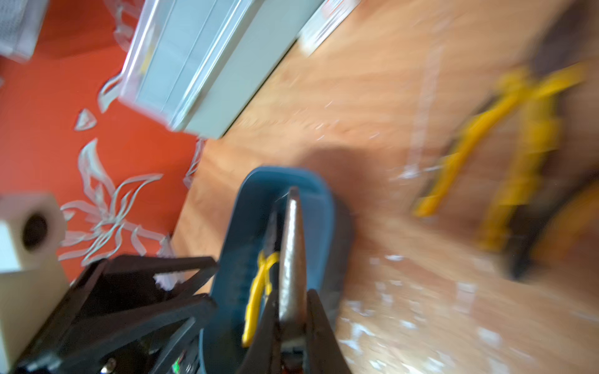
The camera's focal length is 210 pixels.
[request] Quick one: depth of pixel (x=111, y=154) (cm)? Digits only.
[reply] 53.3
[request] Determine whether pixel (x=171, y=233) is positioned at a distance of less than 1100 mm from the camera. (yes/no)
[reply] yes
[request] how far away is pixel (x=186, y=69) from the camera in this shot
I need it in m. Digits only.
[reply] 0.381
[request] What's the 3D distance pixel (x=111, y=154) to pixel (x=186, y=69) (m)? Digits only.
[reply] 0.331
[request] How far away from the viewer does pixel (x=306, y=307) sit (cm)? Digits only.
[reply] 7.8
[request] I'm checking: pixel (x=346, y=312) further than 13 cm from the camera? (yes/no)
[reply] yes
